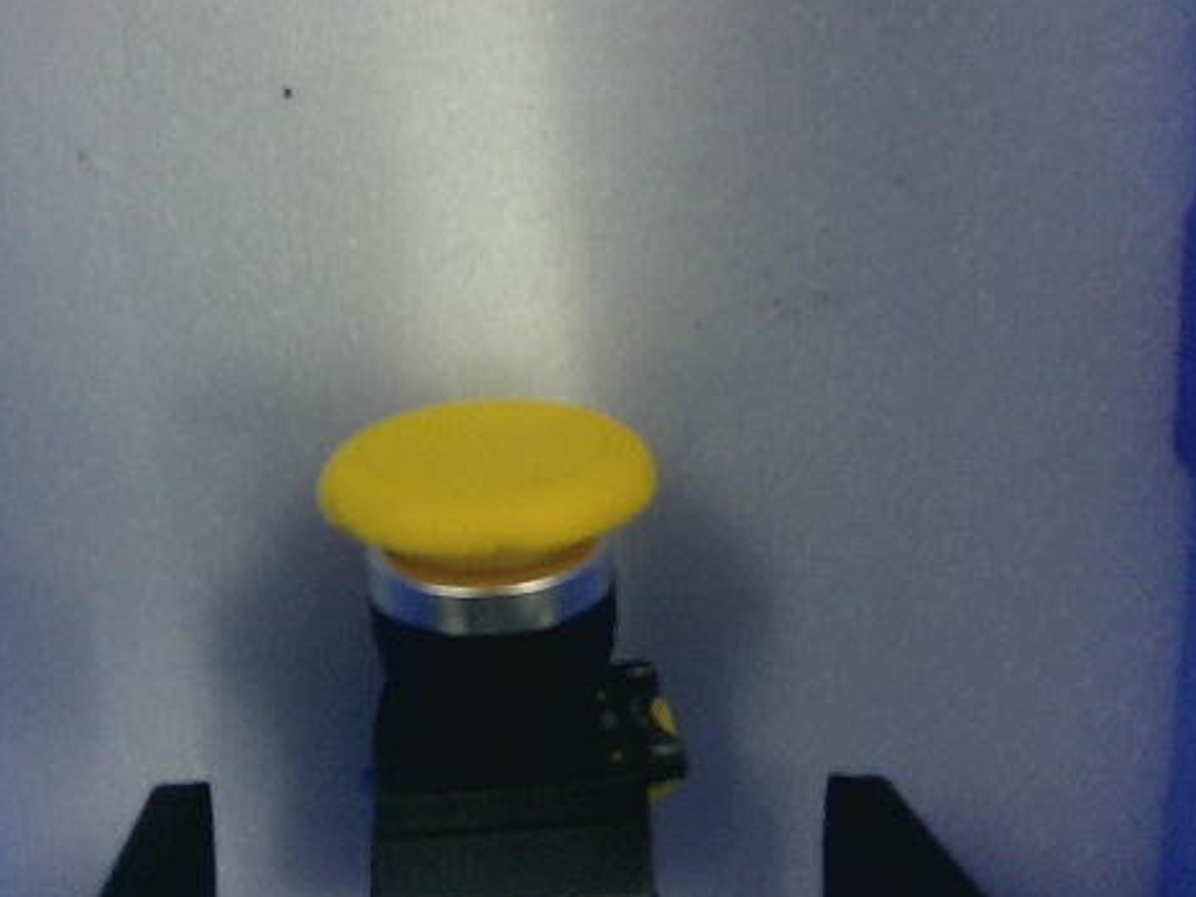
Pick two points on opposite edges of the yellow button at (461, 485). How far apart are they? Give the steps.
Real size ≈ 4.0 cm
Edges: (320, 485), (652, 485)
Size in pixels = 652 − 320 = 332 px
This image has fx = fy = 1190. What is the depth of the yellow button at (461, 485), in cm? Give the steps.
Depth = focal length × real size ÷ size in pixels = 1190 × 4.0 ÷ 332 = 14.3 cm
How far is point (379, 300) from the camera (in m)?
0.16
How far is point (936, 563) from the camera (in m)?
0.16
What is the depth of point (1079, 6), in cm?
14.6
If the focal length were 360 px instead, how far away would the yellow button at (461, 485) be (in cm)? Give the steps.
Depth = focal length × real size ÷ size in pixels = 360 × 4.0 ÷ 332 = 4.3 cm
